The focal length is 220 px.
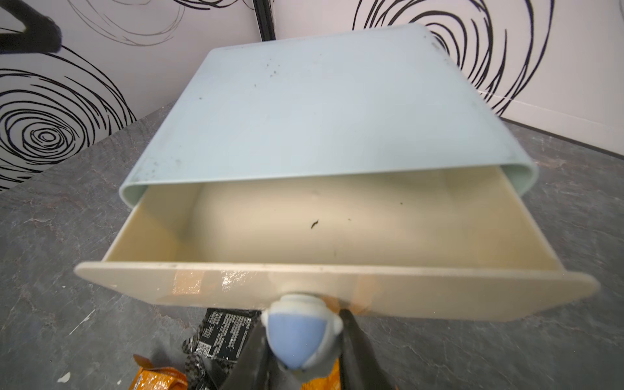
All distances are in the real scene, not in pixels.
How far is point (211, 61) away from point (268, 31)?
55.7cm

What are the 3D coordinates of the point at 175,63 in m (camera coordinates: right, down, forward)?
(-0.302, -0.285, 0.509)

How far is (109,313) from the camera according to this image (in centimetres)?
22.9

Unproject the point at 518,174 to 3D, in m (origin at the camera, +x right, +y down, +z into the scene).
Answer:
(0.086, -0.007, 0.088)

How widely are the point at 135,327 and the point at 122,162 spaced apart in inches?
10.91

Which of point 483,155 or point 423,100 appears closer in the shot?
point 483,155

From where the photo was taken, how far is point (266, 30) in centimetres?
60.3

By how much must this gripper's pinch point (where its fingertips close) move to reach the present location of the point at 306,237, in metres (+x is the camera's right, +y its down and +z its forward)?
(0.000, -0.028, 0.026)

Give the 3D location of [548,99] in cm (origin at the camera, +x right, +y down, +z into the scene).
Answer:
(35.4, -12.8, 31.6)

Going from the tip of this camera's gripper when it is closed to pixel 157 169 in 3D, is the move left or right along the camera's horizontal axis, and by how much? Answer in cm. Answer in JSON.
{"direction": "left", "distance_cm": 6.6}

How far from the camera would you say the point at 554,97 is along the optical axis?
311 mm

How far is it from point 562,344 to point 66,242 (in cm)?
53.6

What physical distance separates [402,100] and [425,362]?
191 millimetres

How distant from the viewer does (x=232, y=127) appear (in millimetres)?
110

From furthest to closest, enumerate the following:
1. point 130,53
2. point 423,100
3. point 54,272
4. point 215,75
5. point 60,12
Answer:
1. point 130,53
2. point 60,12
3. point 54,272
4. point 215,75
5. point 423,100

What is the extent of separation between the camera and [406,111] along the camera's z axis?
9.8 cm

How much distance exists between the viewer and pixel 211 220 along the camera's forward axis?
135 millimetres

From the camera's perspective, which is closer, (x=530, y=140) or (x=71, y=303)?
(x=71, y=303)

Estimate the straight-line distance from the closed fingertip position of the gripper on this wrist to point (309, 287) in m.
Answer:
0.03

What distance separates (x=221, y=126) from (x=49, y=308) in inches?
12.18

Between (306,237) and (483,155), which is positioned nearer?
(483,155)

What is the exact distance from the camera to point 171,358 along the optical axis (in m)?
0.20

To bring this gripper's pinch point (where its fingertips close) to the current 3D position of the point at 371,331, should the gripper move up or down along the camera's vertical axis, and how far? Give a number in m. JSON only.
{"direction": "down", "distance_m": 0.062}

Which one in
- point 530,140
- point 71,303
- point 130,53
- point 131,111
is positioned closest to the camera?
point 71,303

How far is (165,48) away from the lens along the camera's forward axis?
484mm

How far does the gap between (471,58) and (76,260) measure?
628mm

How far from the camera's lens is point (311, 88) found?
12.3 centimetres
